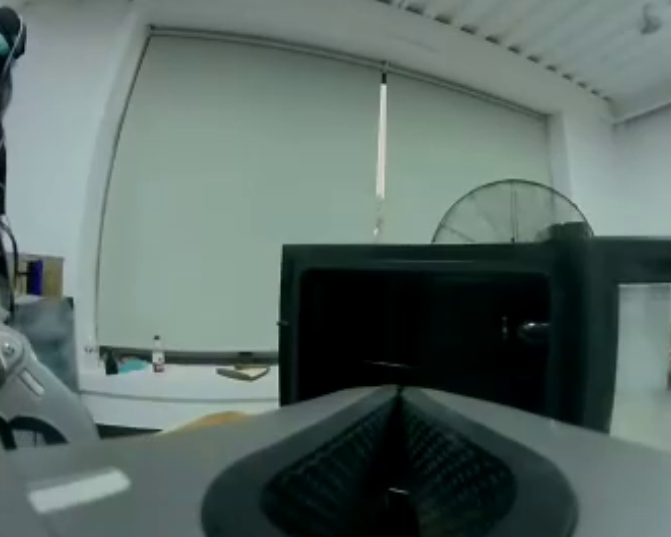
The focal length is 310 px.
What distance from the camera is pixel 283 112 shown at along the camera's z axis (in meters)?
1.938

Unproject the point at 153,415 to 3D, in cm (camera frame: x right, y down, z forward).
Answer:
(-90.2, 71.7, 138.6)

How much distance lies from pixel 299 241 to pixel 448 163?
127.9cm

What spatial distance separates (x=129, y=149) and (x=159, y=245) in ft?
2.129

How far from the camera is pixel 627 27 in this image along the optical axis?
1251 millimetres

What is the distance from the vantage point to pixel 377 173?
207.5 cm

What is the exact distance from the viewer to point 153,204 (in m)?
1.809

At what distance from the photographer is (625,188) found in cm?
225.9

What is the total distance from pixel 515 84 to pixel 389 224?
1671mm

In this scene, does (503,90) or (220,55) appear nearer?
(220,55)

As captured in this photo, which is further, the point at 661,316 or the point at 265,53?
the point at 265,53

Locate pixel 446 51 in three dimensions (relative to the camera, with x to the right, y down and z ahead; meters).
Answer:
(0.772, -1.622, 1.862)

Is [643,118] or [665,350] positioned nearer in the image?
[665,350]

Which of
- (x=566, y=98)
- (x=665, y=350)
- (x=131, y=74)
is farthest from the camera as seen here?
(x=566, y=98)

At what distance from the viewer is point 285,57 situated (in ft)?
6.286

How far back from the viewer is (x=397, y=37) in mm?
1784

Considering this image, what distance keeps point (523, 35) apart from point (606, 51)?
2.667 feet

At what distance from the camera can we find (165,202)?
1.824 metres

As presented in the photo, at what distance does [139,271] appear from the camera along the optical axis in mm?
1804

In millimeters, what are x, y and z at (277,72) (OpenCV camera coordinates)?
(-449, -1342, 1914)

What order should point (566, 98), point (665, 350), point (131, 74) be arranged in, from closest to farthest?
point (665, 350), point (131, 74), point (566, 98)

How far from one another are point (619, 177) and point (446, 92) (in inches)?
85.00

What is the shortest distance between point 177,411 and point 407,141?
2209mm
